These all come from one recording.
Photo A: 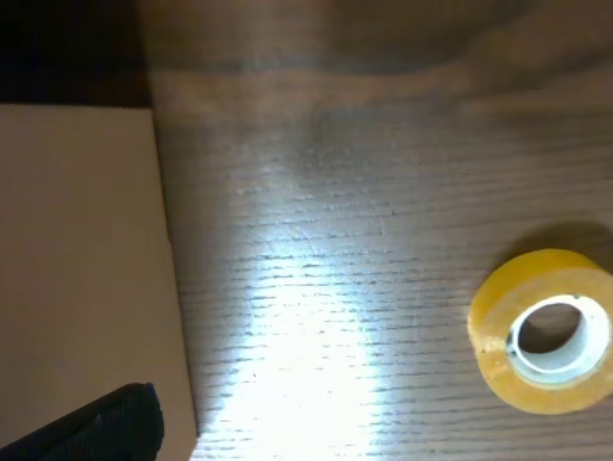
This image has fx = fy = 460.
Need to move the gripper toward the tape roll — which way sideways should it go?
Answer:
Right.
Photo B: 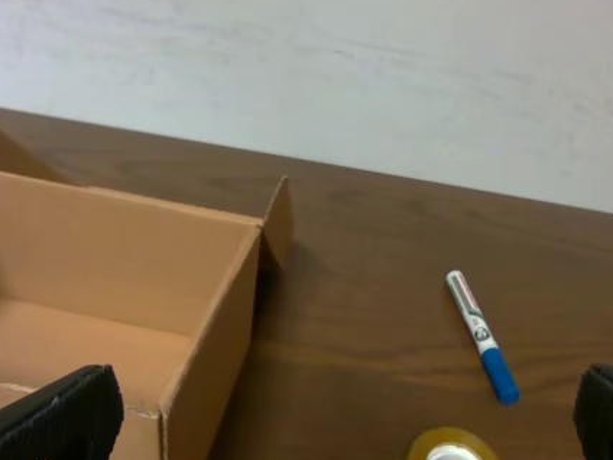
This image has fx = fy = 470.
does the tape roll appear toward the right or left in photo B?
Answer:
Right.
